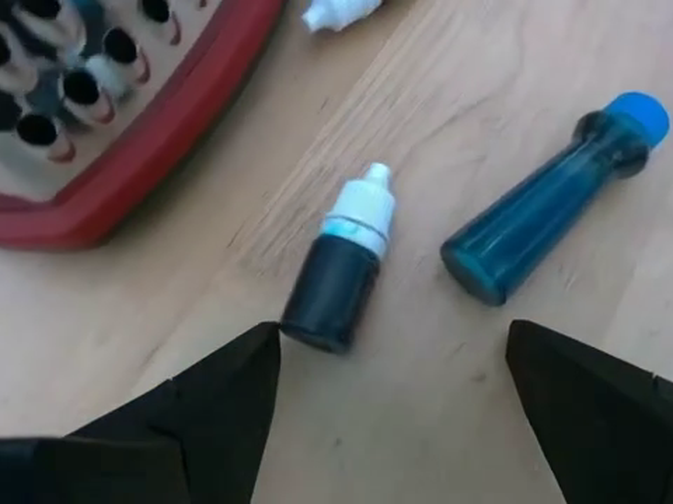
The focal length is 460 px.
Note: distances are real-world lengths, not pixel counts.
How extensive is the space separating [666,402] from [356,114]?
10.7 centimetres

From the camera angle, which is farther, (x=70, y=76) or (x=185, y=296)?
(x=185, y=296)

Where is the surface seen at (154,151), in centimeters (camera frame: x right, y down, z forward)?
(-4.5, -2.5, 11.5)

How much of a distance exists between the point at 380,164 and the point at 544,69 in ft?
0.197

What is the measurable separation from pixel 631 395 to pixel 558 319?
0.047 metres

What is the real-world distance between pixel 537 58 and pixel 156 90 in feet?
0.364

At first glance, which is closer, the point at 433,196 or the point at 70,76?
the point at 70,76

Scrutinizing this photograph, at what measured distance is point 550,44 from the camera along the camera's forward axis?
5.46 inches

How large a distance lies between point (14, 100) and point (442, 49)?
0.378 feet

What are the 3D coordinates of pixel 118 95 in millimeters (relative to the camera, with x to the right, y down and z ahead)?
(-50, -36, 105)

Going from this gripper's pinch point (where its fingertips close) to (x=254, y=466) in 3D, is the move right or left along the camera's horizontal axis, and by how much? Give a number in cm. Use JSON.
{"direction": "left", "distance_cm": 2.9}

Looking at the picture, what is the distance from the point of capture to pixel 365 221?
0.363 feet

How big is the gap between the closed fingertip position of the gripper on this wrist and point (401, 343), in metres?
0.006

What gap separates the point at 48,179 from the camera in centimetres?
10.5

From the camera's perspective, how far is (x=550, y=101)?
0.433 ft

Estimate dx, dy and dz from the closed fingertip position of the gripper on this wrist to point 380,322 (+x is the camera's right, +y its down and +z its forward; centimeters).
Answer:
(-0.2, -0.2, 0.7)

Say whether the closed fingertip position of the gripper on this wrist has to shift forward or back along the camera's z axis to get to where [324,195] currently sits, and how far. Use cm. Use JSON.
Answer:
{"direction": "forward", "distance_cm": 2.2}

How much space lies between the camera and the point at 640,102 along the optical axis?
11.0 cm

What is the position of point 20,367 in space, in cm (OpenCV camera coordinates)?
(-8.5, 3.1, 12.4)

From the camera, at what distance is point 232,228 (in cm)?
13.1

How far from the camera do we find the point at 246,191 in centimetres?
13.4

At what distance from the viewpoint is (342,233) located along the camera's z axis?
0.109 meters

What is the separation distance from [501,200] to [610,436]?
56mm

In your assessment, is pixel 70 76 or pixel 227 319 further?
pixel 227 319

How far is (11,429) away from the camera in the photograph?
0.387 feet
